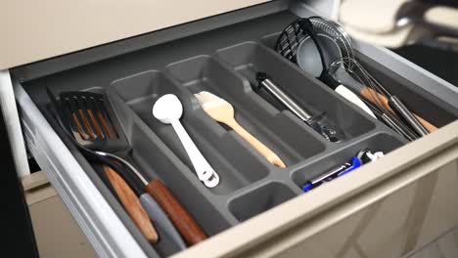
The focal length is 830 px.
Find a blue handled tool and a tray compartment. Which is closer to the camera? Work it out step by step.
Blue handled tool: pixel (343, 168), depth ≈ 125.5 cm
Tray compartment: pixel (297, 85), depth ≈ 143.4 cm
Depths: 125.5 < 143.4
Answer: blue handled tool
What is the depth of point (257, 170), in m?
1.25
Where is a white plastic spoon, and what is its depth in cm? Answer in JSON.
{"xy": [172, 117], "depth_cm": 134.2}
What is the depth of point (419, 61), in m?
1.46
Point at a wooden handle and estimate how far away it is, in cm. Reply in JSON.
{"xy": [132, 205], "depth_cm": 118.8}
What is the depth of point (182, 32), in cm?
150.3
